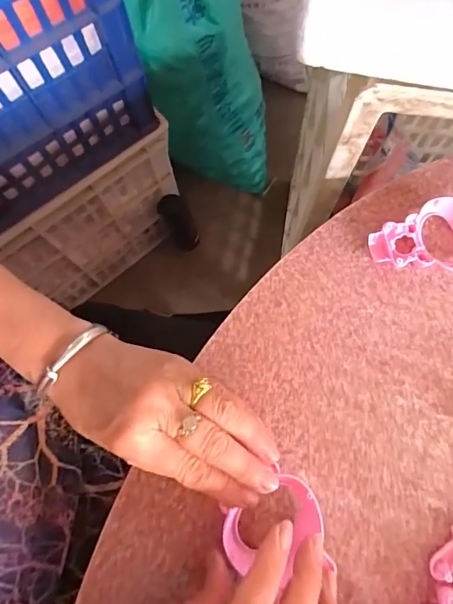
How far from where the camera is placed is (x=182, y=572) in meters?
0.300

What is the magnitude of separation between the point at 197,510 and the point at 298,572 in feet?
0.273

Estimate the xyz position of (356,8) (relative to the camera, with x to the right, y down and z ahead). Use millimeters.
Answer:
(78, -176, 224)

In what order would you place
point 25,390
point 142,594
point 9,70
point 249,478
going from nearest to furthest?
1. point 249,478
2. point 142,594
3. point 25,390
4. point 9,70

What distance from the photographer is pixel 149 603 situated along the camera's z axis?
299 mm

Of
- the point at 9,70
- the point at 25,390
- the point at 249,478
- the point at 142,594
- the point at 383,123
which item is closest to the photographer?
the point at 249,478

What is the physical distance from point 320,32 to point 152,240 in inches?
34.40

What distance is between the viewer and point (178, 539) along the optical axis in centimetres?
30.4

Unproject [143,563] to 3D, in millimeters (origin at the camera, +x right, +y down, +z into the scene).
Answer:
(-49, 161, 302)

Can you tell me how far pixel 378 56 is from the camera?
24.9cm

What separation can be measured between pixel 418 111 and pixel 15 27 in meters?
0.449

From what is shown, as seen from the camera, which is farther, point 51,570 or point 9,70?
point 9,70

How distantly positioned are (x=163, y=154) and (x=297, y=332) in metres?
0.624

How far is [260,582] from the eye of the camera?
0.232 meters

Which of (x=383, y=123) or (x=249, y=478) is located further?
(x=383, y=123)

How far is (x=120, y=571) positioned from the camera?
0.302 meters

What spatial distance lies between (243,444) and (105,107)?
1.877ft

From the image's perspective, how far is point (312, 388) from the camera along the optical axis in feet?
1.042

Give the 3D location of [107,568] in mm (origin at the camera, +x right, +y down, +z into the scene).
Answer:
(-71, 162, 302)

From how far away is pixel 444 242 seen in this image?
33.5 cm

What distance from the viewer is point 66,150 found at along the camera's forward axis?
2.193 feet

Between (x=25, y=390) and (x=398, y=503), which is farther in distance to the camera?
(x=25, y=390)

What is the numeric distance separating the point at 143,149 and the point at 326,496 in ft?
2.116
